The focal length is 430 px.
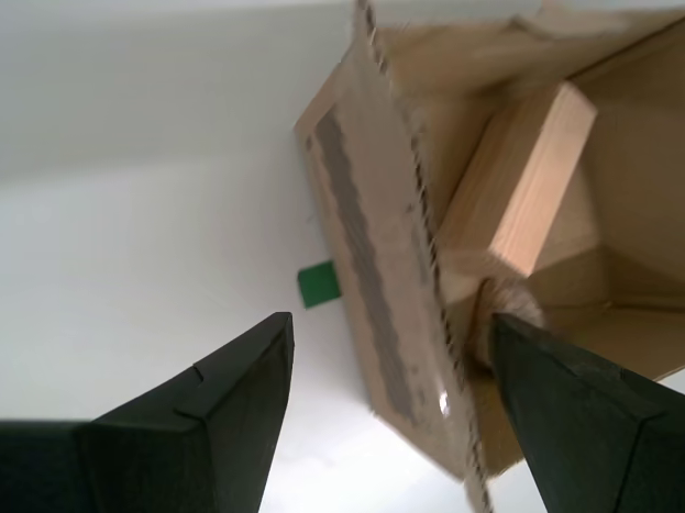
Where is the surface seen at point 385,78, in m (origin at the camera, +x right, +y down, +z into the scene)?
(0.010, -0.043, 0.105)

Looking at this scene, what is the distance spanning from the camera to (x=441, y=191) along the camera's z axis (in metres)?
0.304

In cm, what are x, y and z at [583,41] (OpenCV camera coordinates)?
(14.4, -12.9, 25.6)

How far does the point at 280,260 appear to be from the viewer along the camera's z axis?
274mm

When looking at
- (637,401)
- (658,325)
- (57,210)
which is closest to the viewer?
(637,401)

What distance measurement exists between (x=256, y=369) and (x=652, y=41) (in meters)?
0.337

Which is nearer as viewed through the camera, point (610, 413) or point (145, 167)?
point (610, 413)

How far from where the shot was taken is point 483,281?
1.021 feet

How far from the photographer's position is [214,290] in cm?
26.0

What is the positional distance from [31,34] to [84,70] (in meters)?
0.029

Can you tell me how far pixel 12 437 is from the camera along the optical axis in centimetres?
3.5

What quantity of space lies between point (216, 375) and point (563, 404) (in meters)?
0.059

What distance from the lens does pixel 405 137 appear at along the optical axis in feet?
0.349

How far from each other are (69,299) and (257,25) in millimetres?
197

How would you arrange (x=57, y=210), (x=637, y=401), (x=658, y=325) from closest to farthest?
1. (x=637, y=401)
2. (x=57, y=210)
3. (x=658, y=325)

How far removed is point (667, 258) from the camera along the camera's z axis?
309 mm

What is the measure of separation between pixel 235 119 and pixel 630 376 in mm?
251

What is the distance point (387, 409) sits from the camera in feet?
0.841

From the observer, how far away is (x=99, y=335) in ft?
0.787

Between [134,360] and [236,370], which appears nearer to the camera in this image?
[236,370]

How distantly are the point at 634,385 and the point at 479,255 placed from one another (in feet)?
0.617

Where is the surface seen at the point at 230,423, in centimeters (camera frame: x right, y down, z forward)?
(-1.7, 2.6, 6.7)

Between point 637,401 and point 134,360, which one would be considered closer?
point 637,401
